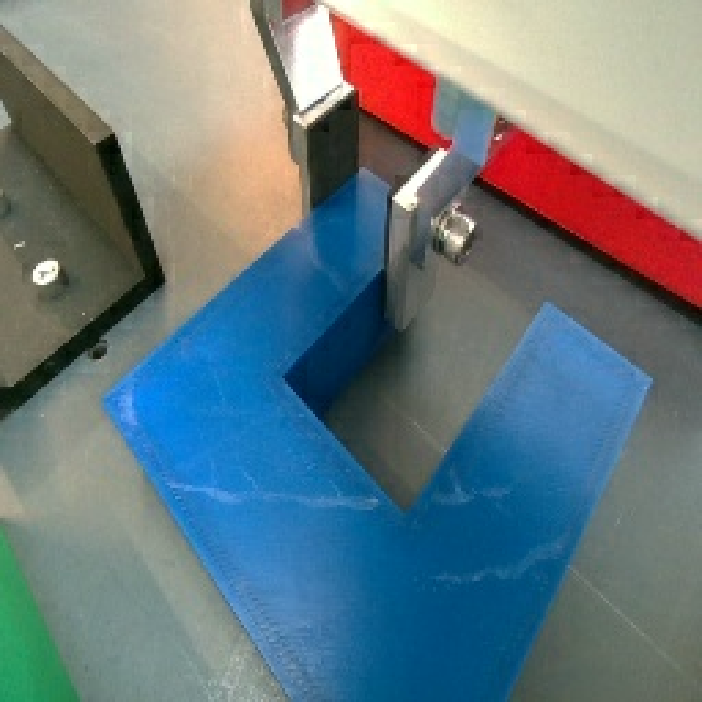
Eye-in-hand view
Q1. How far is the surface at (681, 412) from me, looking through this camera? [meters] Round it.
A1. That's 0.14 m.

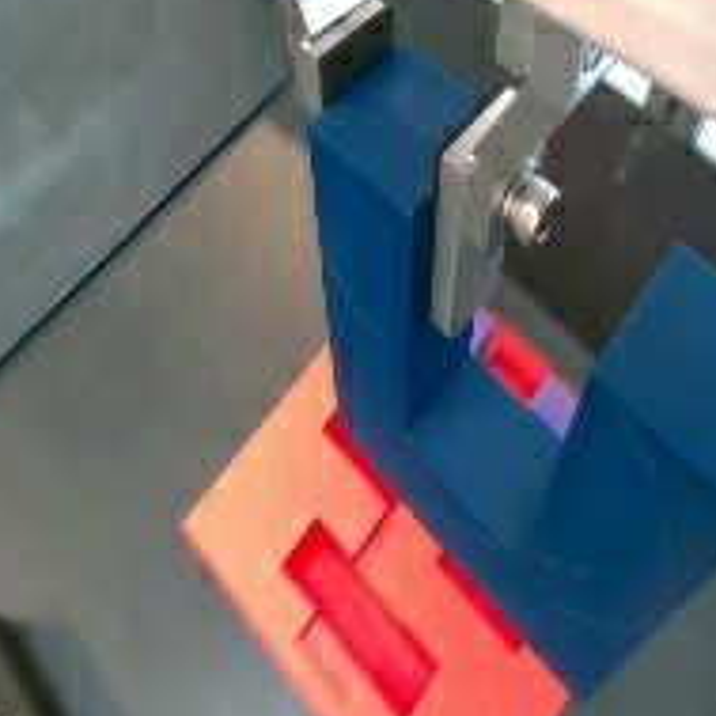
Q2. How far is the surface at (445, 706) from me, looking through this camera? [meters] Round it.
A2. That's 0.34 m.

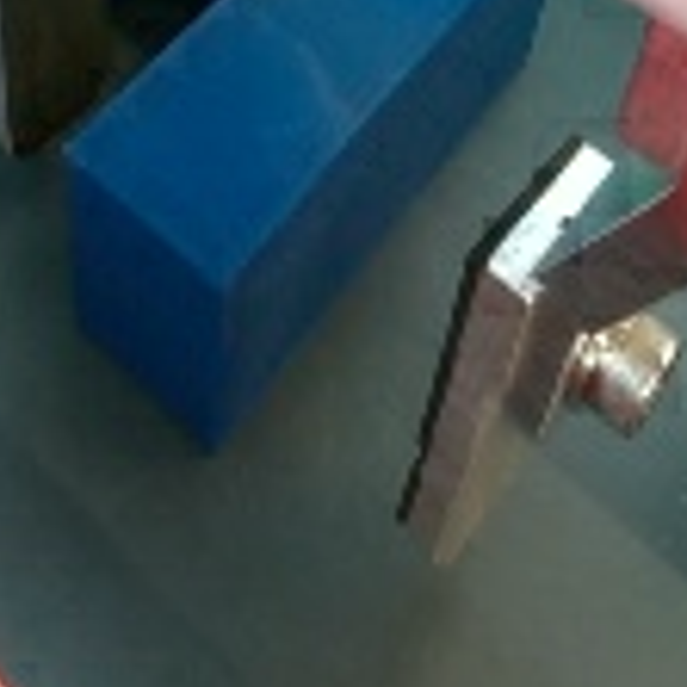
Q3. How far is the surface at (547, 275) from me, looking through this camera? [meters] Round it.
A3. That's 0.11 m.

